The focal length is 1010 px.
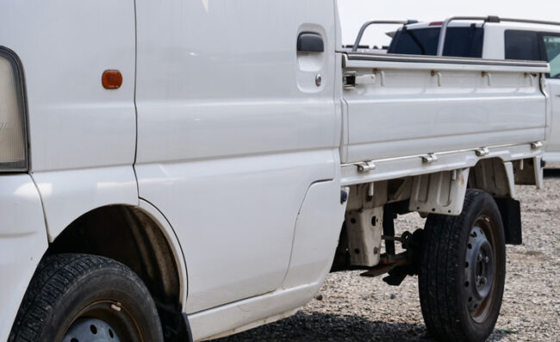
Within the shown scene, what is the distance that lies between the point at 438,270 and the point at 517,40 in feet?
26.5

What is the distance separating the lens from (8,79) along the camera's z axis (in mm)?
2495

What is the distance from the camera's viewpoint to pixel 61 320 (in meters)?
2.63

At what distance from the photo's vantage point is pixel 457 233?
5091mm

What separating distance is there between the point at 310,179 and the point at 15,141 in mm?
1458

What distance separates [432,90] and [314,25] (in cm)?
117

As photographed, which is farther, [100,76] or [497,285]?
[497,285]

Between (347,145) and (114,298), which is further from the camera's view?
(347,145)

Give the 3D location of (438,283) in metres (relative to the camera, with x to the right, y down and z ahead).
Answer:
(0.79, 0.56, 5.05)

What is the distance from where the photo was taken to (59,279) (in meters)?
2.66

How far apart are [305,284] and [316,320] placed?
6.69 ft

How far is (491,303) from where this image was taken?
5.40 m

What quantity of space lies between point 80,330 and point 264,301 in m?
1.03

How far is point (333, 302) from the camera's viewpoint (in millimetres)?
6405

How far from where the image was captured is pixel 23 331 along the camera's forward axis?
255 centimetres

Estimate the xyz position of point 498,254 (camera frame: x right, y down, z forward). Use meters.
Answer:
(1.20, 0.46, 5.56)

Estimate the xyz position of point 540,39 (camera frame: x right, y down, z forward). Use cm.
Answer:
(334, -169, 1295)

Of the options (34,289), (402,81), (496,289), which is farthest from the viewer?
(496,289)

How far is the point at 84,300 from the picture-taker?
107 inches

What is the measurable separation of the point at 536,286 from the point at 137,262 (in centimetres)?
453

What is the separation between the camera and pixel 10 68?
2.50 m

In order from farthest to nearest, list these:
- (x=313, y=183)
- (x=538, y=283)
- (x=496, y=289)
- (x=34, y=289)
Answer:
1. (x=538, y=283)
2. (x=496, y=289)
3. (x=313, y=183)
4. (x=34, y=289)

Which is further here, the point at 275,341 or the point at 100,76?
the point at 275,341
